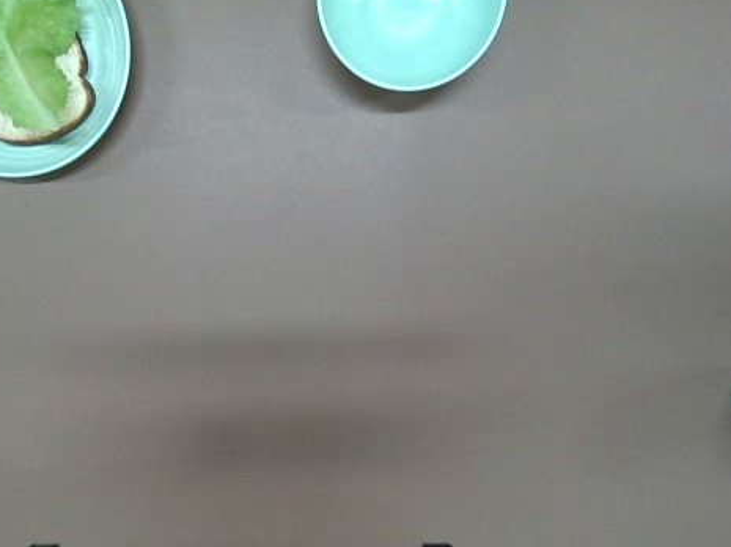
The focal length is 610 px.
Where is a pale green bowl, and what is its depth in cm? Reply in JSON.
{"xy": [411, 13], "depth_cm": 47.3}
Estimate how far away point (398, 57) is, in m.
0.476
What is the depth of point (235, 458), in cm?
55.8
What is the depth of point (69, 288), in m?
0.531
